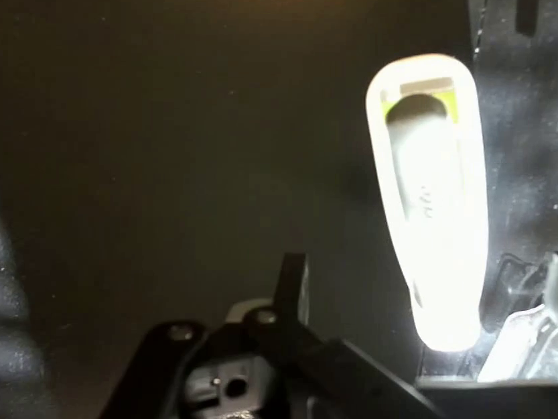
Q1. What is the distance between the camera and point (392,275)? Use a full sentence.
A1. The photo places point (392,275) at a depth of 8.6 inches.

Q2. How far away does point (1,354) sit from the point where this was shot? Use a full sentence.
A2. In camera coordinates, point (1,354) has a depth of 12.1 inches.

Q3. What's the straight distance from point (343,369) over to point (41,115)? Use a full sentence.
A3. The segment joining point (343,369) and point (41,115) has a length of 8.8 inches.

Q4. Looking at this photo, what's the depth of point (41,115)? Use a full sentence.
A4. In camera coordinates, point (41,115) has a depth of 10.1 inches.

